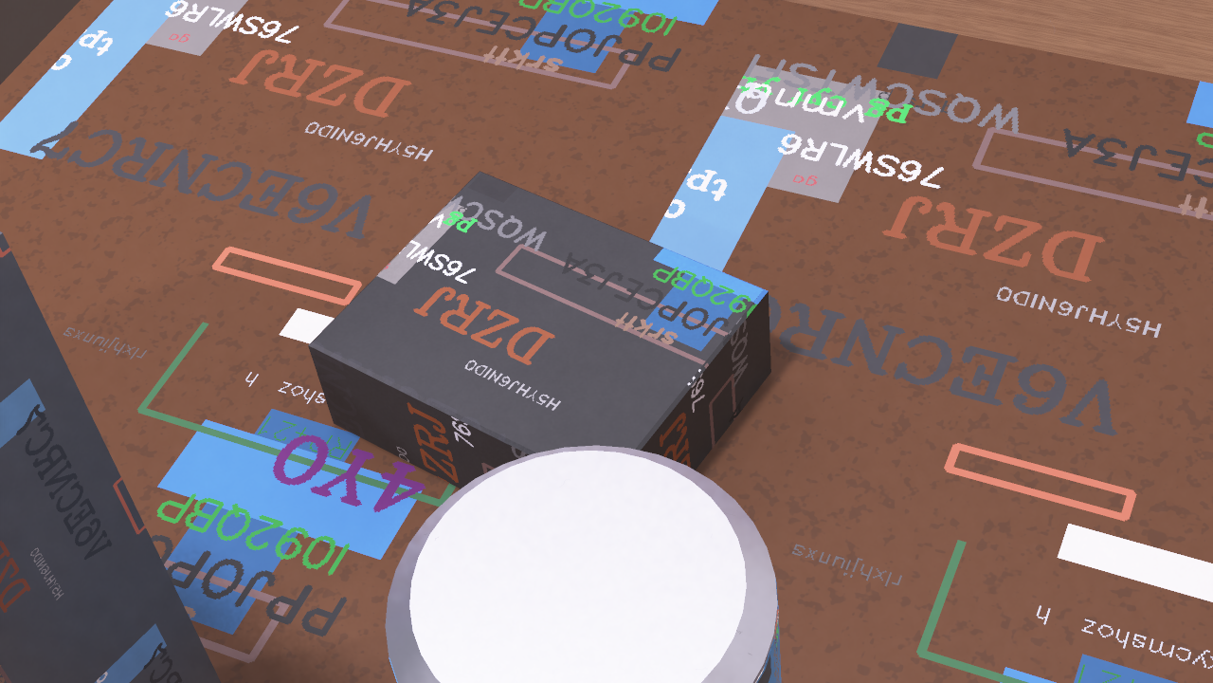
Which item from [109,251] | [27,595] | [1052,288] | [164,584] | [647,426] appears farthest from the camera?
[109,251]

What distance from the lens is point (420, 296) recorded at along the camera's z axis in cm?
42.1

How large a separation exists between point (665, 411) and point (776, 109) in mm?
137

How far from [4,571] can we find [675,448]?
0.568 feet

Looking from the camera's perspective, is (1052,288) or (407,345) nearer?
(407,345)

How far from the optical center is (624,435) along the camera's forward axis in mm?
388

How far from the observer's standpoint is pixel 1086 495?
1.322ft

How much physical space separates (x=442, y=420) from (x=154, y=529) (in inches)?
3.02

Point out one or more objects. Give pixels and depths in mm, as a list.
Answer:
- box (540, 341): 408 mm

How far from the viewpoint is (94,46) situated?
1.788 ft

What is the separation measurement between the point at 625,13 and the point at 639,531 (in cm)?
31.3

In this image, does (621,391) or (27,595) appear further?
(621,391)

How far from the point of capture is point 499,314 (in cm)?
41.5

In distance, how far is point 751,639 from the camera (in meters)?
0.233

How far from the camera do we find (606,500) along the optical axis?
0.248 m

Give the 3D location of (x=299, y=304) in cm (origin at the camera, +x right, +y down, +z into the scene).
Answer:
(-7.9, -0.9, 46.5)

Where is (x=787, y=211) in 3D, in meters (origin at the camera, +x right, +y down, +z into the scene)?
(0.047, -0.034, 0.471)

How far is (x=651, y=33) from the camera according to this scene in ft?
1.721
